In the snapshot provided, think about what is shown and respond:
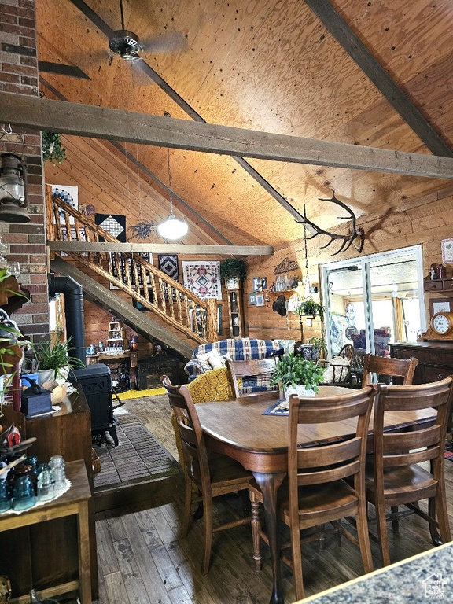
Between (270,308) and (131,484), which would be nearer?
(131,484)

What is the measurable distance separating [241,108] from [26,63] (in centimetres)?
268

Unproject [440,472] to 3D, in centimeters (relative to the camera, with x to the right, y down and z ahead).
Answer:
(116, 92, 208)

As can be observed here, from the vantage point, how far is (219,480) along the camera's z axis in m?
2.22

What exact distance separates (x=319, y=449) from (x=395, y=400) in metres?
0.45

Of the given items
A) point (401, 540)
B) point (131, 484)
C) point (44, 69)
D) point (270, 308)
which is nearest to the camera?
point (401, 540)

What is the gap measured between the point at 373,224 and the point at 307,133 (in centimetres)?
166

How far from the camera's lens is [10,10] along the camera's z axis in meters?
2.82

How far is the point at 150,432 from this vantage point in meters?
4.59

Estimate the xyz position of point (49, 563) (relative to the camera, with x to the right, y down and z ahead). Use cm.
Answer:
(-93, 137, 201)

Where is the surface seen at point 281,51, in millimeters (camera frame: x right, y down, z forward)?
(550, -2520, 3863)

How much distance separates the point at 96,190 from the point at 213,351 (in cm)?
503

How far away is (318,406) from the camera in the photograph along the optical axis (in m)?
1.69

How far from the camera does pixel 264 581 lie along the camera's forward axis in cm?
205

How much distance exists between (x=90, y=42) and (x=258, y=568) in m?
6.14

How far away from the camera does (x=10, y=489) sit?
62.5 inches

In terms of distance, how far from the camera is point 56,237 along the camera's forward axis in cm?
627

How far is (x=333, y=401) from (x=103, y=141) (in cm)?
786

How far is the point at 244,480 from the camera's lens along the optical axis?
7.40 ft

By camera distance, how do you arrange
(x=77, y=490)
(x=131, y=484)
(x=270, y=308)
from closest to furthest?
(x=77, y=490)
(x=131, y=484)
(x=270, y=308)

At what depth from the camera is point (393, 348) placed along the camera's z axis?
4293mm

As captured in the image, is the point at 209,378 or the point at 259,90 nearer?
the point at 209,378

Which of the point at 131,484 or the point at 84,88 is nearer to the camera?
the point at 131,484
